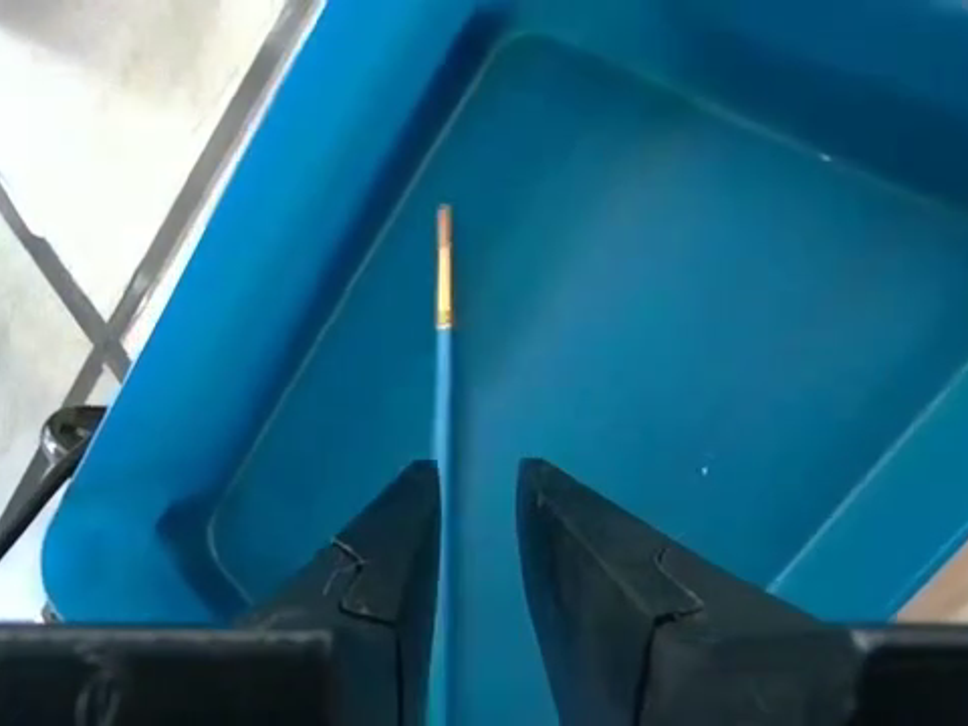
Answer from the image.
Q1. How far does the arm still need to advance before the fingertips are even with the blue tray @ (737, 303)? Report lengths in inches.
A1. Estimated 3.1 inches.

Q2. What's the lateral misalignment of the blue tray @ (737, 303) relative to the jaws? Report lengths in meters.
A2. About 0.078 meters right.

